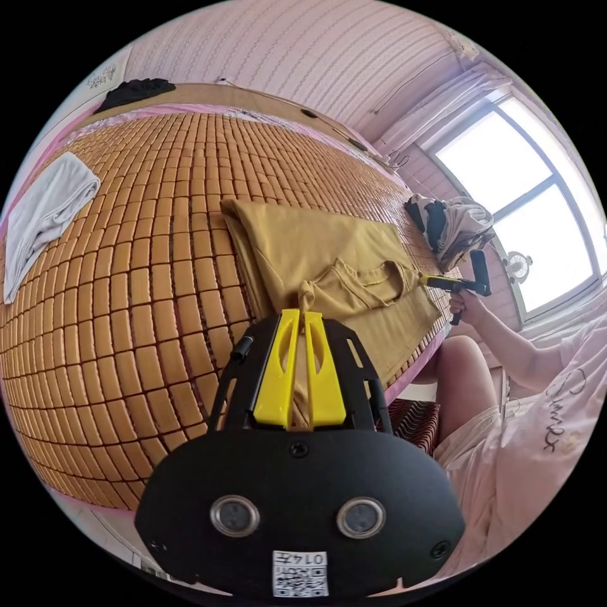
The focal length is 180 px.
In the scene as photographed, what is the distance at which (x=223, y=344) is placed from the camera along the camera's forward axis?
0.18 metres

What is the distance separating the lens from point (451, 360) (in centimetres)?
46.9

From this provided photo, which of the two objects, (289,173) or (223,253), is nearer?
(223,253)

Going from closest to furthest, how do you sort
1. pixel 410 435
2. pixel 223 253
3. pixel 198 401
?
pixel 198 401 < pixel 223 253 < pixel 410 435

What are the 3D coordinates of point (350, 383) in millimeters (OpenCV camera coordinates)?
(20, 33, 73)

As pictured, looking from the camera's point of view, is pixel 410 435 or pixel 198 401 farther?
pixel 410 435

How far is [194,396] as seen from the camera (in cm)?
14.7

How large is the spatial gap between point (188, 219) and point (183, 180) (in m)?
0.11

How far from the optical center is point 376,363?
0.933 ft

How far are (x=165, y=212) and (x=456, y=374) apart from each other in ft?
2.65

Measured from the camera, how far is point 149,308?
0.487ft

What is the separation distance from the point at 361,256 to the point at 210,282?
11.77 inches

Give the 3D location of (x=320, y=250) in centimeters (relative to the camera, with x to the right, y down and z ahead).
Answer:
(2.4, -10.3, 30.0)

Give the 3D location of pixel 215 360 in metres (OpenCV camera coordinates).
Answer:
(-0.098, 0.055, 0.171)

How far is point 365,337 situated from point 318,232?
0.21 meters

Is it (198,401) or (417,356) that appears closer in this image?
(198,401)

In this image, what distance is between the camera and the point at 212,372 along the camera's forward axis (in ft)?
0.54

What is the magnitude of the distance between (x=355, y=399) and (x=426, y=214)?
0.99 metres

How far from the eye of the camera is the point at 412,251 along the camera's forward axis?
1.872ft

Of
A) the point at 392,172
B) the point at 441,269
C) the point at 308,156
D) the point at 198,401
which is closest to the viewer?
the point at 198,401

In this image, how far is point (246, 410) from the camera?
61 millimetres

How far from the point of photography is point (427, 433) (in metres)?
0.31

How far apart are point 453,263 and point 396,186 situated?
660 mm
